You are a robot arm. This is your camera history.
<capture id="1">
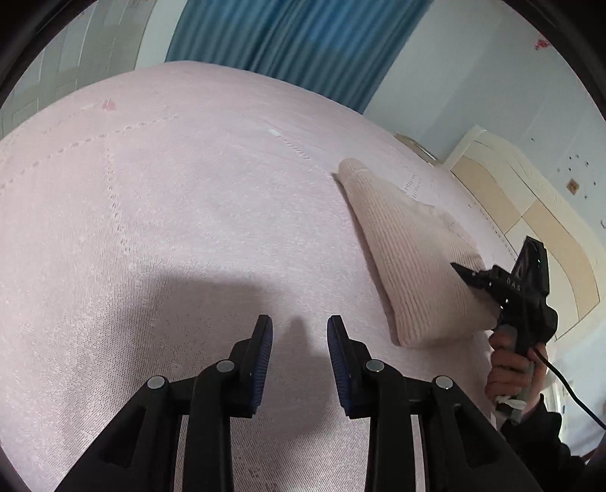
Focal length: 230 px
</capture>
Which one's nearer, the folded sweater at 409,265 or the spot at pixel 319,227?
The folded sweater at 409,265
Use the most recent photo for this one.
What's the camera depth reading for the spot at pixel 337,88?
63.3 inches
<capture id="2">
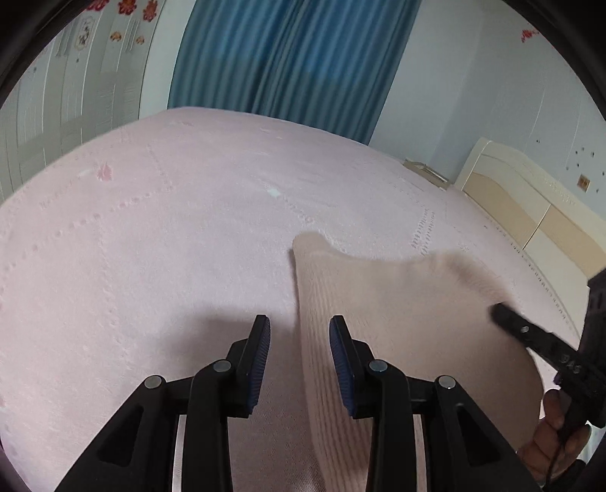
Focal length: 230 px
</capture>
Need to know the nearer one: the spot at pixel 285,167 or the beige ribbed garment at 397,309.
The beige ribbed garment at 397,309
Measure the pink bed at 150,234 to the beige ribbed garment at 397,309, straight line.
13.3 inches
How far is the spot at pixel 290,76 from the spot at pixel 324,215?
68.8 inches
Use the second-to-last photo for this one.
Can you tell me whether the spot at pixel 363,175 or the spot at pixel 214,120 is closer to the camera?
The spot at pixel 363,175
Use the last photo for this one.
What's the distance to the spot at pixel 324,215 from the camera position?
17.1 inches
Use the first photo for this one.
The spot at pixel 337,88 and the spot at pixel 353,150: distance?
63.4 inches
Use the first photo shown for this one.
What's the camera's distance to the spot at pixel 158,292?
5.7 inches
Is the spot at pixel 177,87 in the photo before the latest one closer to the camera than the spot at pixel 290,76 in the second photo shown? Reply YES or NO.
YES
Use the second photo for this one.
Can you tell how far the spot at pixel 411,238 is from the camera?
18.9 inches
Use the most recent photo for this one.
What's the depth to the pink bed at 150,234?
10.6 inches
